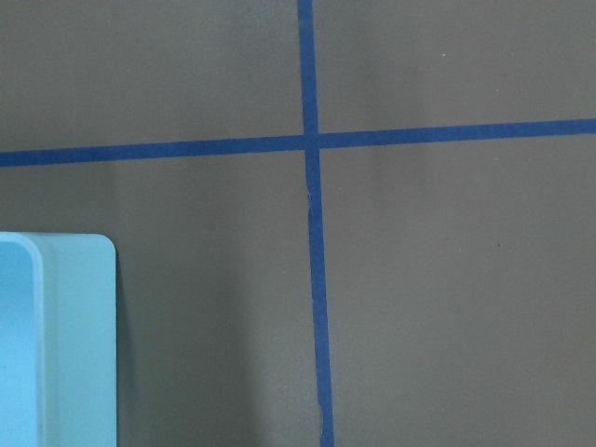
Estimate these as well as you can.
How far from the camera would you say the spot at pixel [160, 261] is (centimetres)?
30.4 centimetres

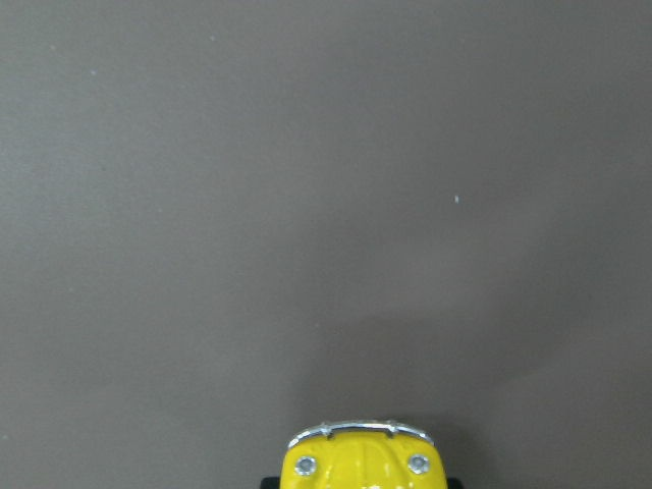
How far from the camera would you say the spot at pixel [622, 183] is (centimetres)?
15.8 centimetres

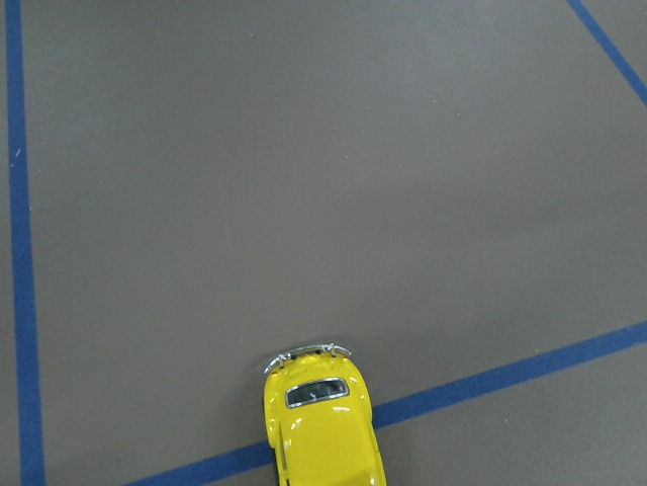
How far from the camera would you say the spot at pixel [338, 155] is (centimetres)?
26.0 centimetres

